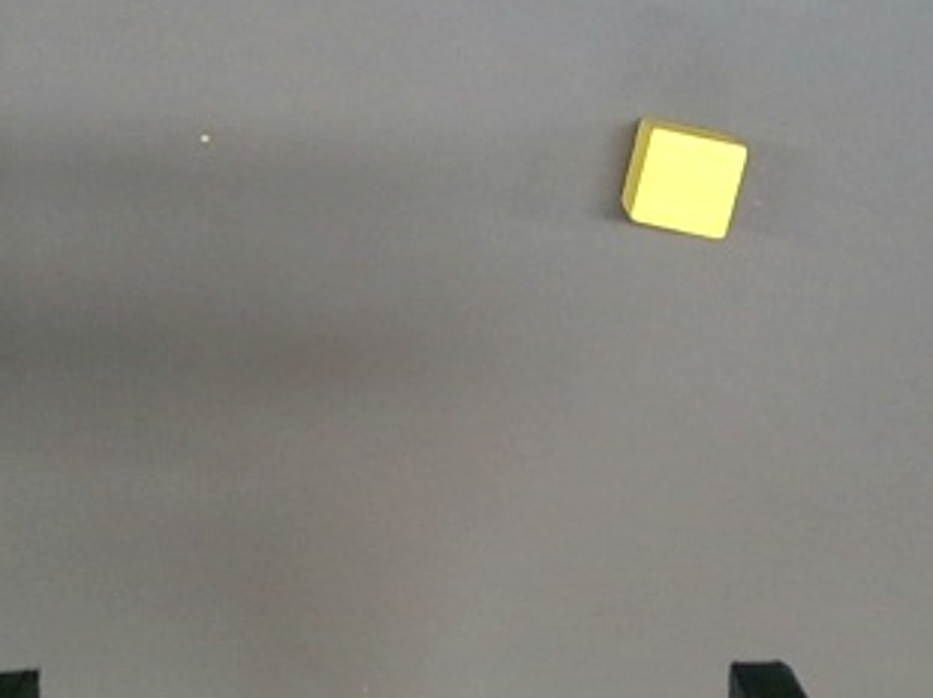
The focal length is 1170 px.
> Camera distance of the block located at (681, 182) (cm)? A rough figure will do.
Relative to the camera, the block located at (681, 182) sits at a depth of 59 cm.
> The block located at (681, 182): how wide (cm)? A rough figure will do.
The width of the block located at (681, 182) is 5 cm.
